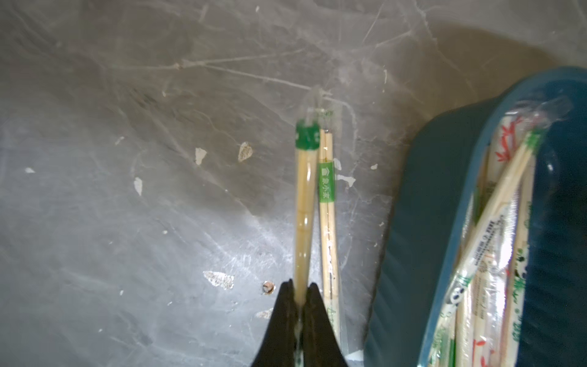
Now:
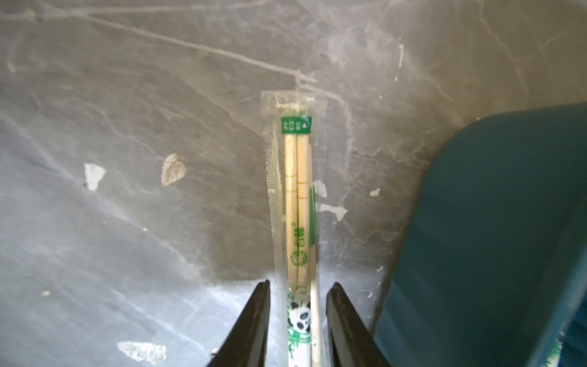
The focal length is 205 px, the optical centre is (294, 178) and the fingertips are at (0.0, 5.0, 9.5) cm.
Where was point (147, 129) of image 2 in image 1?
[232, 127]
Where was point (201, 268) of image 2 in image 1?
[259, 218]
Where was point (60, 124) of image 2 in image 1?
[185, 125]
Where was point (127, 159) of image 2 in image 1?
[219, 145]
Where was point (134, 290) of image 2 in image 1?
[217, 233]
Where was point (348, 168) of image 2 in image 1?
[355, 150]
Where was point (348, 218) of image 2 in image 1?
[356, 185]
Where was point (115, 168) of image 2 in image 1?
[212, 151]
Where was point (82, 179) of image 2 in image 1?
[193, 157]
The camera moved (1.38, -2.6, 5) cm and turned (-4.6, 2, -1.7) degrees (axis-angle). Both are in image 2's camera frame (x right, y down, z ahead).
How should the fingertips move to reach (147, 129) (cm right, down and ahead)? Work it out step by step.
Same point in image 1: (232, 127)
Lens distortion: small
Corrected for the turn = (232, 127) rotated by (4.6, -2, 1.7) degrees = (224, 106)
Shift in x = 224 - 147 = 77 px
Pixels from centre = 224 - 294 = -70 px
Depth = (focal length · move right - pixels from centre · move ahead) / shift = (205 · 1.38 - (-70) · 5) / 77 = (282.9 - (-350)) / 77 = 632.9 / 77 = 8.2 cm
Right of the camera ≈ -5.9 cm
Down from the camera ≈ -1.8 cm
Offset = (right, down, depth) - fingertips = (-5.9, -1.8, 8.2) - (0.0, 5.0, 9.5) = (-5.9, -6.8, -1.3) cm
Is that point where the fingertips would close? no
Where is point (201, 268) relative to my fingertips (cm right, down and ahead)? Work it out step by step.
Same point in image 1: (259, 218)
Lens distortion: small
Corrected for the turn = (259, 218) rotated by (4.6, -2, 1.7) degrees = (251, 200)
Shift in y = 200 - 268 = -68 px
Pixels from centre = 200 - 178 = 22 px
Depth = (focal length · move down - pixels from centre · move ahead) / shift = (205 · (-2.6) - 22 · 5) / (-68) = (-533 - 110) / (-68) = -643 / (-68) = 9.5 cm
Right of the camera ≈ -4.3 cm
Down from the camera ≈ 3.9 cm
Offset = (right, down, depth) - fingertips = (-4.3, 3.9, 9.5) - (0.0, 5.0, 9.5) = (-4.3, -1.1, 0.0) cm
Is that point where the fingertips would close? maybe
